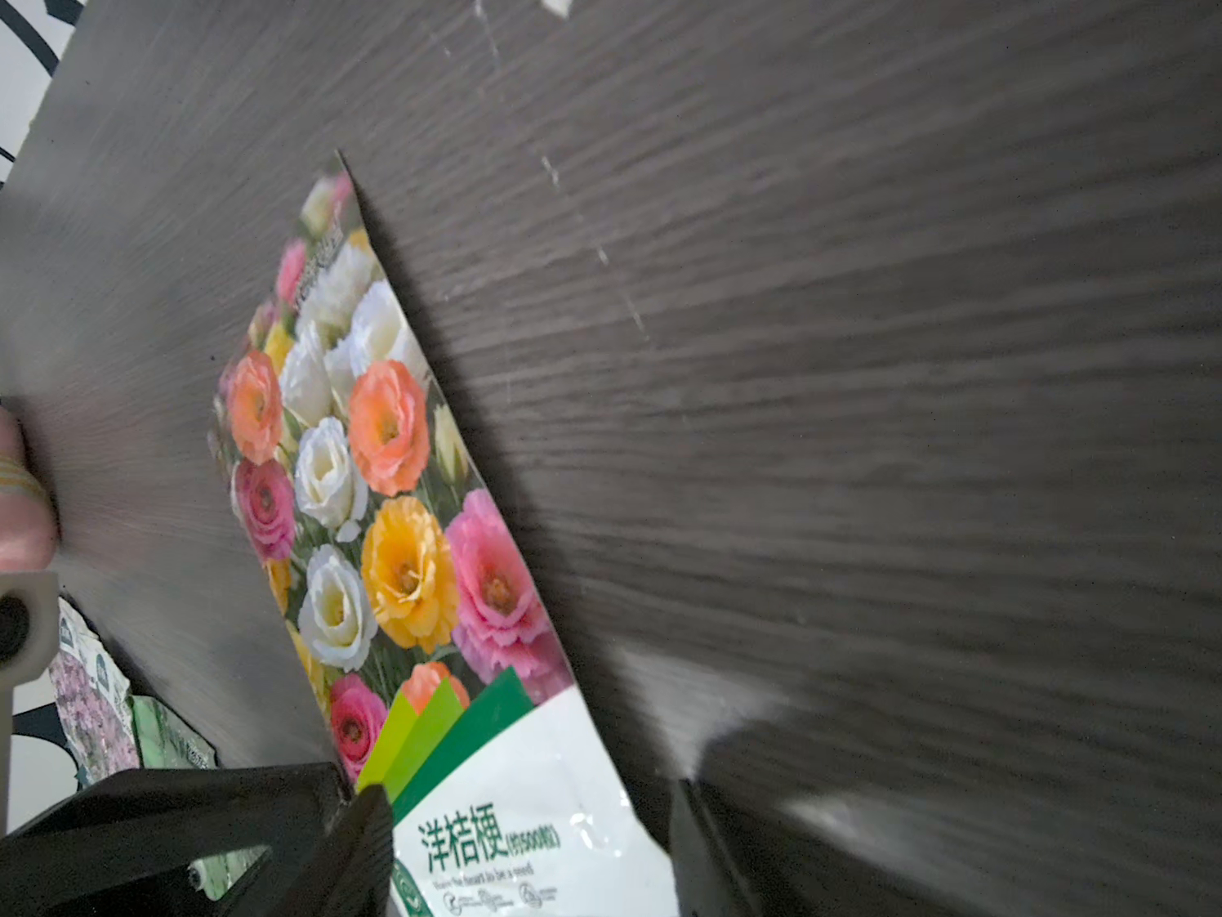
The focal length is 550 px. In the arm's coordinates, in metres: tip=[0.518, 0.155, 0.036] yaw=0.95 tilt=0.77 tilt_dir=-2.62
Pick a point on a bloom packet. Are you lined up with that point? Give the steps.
Bloom packet: at (423, 638)
Going straight down, the gripper lands at: (582, 782)
Error right in the picture ≈ -0.046 m
Error up in the picture ≈ 0.014 m
Picture right, in the arm's axes = (cos(yaw), sin(yaw)) = (cos(0.95), sin(0.95)) = (0.582, 0.813)
Picture up, in the arm's axes = (-sin(yaw), cos(yaw)) = (-0.813, 0.582)
Move = error right * picture right + error up * picture up = -0.046 * (0.582, 0.813) + 0.014 * (-0.813, 0.582) = (-0.038, -0.029) m
Target = tip + move = (0.518, 0.155) + (-0.038, -0.029) = (0.480, 0.126) m
Distance to move = sqrt((-0.038)^2 + (-0.029)^2) = 0.048 m
Lined up (within 0.02 m)? 0.048 >= 0.02, so no
